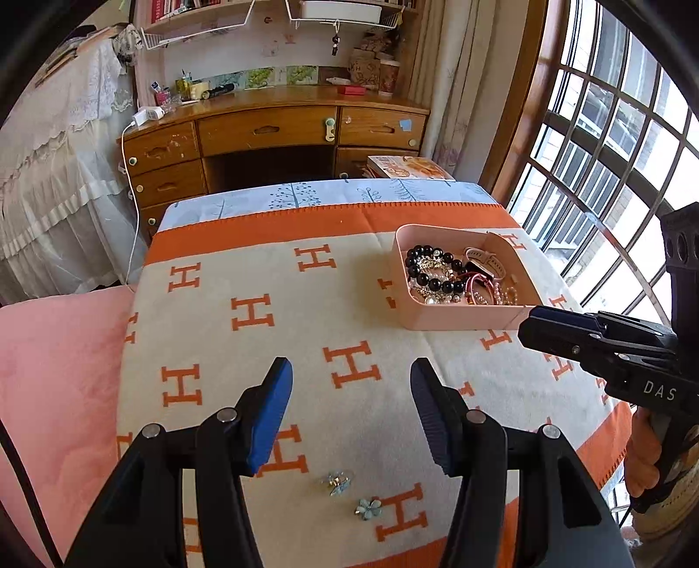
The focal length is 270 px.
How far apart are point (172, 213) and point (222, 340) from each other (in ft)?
0.96

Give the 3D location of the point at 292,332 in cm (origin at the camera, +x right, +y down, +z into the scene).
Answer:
(-5.7, 3.7, 26.9)

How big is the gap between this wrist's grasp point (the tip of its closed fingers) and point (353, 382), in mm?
120

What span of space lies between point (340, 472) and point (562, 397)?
0.27m

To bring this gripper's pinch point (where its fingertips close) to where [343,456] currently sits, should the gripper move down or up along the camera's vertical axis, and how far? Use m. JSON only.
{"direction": "down", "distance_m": 0.100}

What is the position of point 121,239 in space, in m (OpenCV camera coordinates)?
(-0.944, -0.238, 0.803)

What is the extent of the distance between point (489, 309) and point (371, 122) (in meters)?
0.84

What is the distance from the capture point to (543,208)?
68.8cm

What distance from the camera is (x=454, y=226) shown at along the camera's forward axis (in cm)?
41.0

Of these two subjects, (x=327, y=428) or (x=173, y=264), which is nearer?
(x=327, y=428)

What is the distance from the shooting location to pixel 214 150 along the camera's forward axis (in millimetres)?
765

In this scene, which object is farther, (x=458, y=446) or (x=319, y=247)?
(x=319, y=247)

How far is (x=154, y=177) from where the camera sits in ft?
2.46

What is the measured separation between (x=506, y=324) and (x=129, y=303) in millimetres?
647

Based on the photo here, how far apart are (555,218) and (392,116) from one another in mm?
662

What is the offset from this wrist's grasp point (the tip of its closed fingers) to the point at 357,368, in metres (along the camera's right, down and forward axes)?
(0.009, 0.033, 0.121)

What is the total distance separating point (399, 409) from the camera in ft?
0.75

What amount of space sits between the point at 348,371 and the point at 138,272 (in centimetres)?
122.2

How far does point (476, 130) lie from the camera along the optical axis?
778 millimetres

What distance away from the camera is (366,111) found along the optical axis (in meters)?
0.77

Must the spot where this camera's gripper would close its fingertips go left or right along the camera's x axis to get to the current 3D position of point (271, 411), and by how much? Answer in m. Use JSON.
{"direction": "left", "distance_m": 0.027}

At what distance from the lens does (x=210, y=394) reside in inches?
8.57

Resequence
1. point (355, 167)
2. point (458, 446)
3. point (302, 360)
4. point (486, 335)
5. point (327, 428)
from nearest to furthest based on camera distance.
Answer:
point (458, 446) → point (327, 428) → point (302, 360) → point (486, 335) → point (355, 167)

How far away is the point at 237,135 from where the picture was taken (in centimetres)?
74.8

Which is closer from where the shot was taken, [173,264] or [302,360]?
[302,360]

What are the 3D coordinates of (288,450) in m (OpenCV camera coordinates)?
(-0.051, 0.130, 0.197)

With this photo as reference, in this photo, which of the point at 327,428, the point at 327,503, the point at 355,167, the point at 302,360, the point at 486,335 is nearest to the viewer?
the point at 327,503
